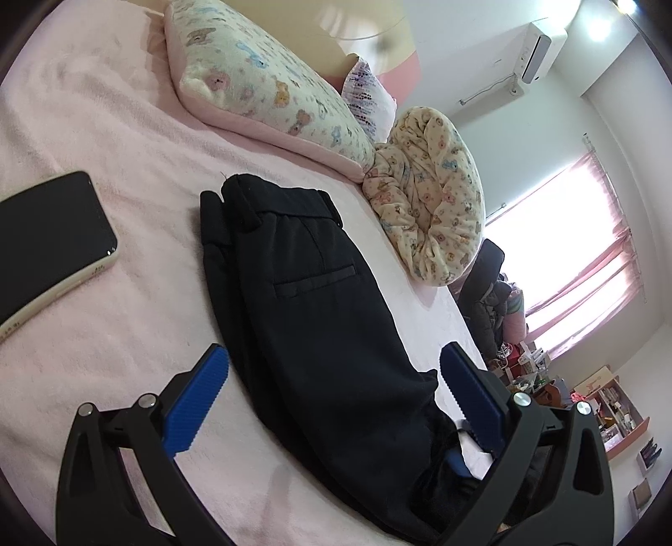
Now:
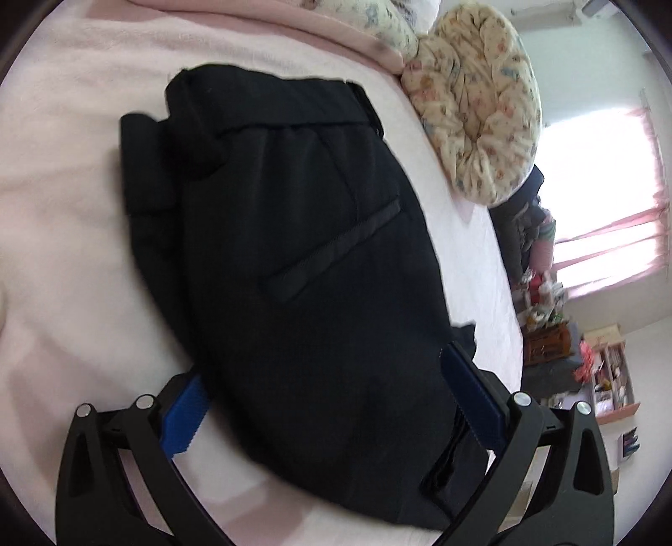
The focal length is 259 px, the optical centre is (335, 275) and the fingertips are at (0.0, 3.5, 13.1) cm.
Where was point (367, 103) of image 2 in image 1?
[331, 205]
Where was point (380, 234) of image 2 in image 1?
[340, 283]
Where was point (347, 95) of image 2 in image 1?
[318, 199]
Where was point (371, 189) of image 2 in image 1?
[333, 255]
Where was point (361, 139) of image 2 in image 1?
[326, 226]
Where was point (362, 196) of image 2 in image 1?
[327, 258]
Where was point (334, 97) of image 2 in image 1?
[310, 200]
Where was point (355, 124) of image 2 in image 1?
[323, 218]
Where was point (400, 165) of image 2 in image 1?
[352, 246]
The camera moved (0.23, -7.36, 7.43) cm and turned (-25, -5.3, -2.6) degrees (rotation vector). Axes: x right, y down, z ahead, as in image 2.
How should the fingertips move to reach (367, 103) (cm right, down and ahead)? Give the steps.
Same point in image 1: (331, 205)
Lens distortion: too large to triangulate
Depth: about 16.6 cm
Right of the camera: about 2.5 cm
Down from the camera: about -13.3 cm
From the fingertips = (right, down, depth) - fingertips = (2.5, -13.3, 16.6) - (0.0, 3.5, 13.1) = (2.5, -16.8, 3.5) cm
Between the fingers? no
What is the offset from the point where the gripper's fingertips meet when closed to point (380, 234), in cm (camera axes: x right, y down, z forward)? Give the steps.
Same point in image 1: (340, 283)
Lens distortion: small
Without the rotation = (340, 283) rotated by (25, 5.3, 2.6) degrees = (368, 164)
Parallax in y = 164 - 234 = -70 px
Pixels from centre = 164 - 275 = -111 px
Depth = (focal length * move down - pixels from centre * move ahead) / parallax = (259 * (-7.36) - (-111) * 7.43) / (-70) = (-1906.24 - (-824.73)) / (-70) = -1081.51 / (-70) = 15.5 cm
Right of the camera = (x - centre x) * depth / focal length = (380 - 335) * 15.5 / 259 = 2.7 cm
Down from the camera = (y - centre y) * depth / focal length = (234 - 275) * 15.5 / 259 = -2.5 cm
From the fingertips = (right, down, depth) - fingertips = (2.7, -2.5, 15.5) - (0.0, 3.5, 13.1) = (2.7, -6.0, 2.4) cm
Between the fingers? no
